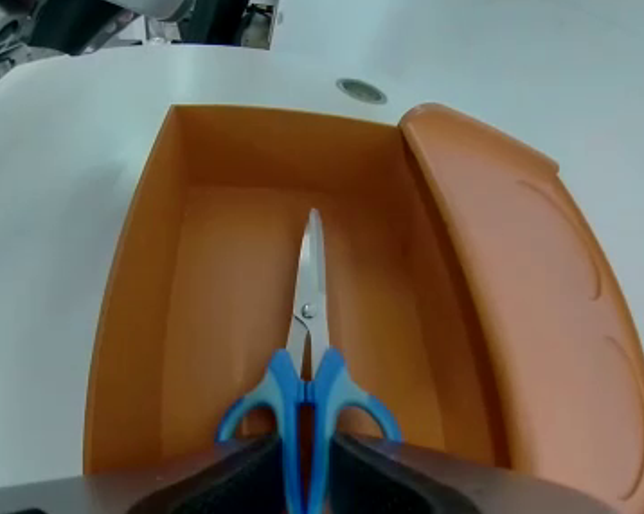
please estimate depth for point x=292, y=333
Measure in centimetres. 12.5 cm
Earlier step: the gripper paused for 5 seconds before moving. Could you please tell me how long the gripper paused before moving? The gripper paused for 5 seconds.
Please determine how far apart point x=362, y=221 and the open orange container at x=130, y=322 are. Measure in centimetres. 14.9 cm
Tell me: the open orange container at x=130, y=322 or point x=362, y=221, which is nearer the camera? The open orange container at x=130, y=322
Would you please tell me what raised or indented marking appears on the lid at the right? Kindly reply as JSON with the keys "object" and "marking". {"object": "lid", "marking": "curved lines"}
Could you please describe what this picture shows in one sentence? A pair of scissors with blue handles is seen over an open orange box with its lid folded to the right, on a white surface, with dark gripper fingers at the bottom edge.
